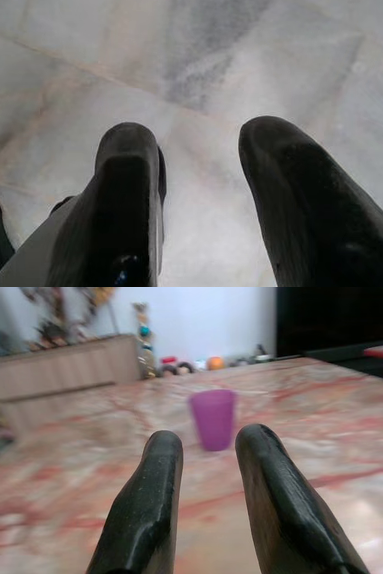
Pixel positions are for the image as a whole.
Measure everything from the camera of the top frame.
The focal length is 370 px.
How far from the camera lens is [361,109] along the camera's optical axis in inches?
26.42

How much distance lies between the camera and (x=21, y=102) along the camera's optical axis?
0.60 meters

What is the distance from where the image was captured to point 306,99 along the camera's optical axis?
0.66 metres

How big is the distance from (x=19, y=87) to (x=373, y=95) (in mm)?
627

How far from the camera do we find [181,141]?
63.6 cm

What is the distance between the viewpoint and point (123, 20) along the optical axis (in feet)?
2.02

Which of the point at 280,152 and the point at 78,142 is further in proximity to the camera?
the point at 78,142

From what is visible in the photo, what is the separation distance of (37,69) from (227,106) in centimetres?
34.1

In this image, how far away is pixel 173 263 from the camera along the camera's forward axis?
0.65 metres

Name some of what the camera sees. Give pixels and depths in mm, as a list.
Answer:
- grey marble floor tiles (211, 23): 631 mm

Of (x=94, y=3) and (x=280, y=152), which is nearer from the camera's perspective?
(x=280, y=152)

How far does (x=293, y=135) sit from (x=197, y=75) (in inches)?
22.05

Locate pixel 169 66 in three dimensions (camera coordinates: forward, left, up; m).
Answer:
(0.627, 0.039, 0.135)

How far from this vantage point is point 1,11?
59.8 centimetres

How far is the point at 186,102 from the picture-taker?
2.078 ft

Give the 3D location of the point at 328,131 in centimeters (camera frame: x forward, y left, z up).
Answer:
(66.6, -24.2, 2.3)

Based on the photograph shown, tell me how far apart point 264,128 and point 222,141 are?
1.815ft
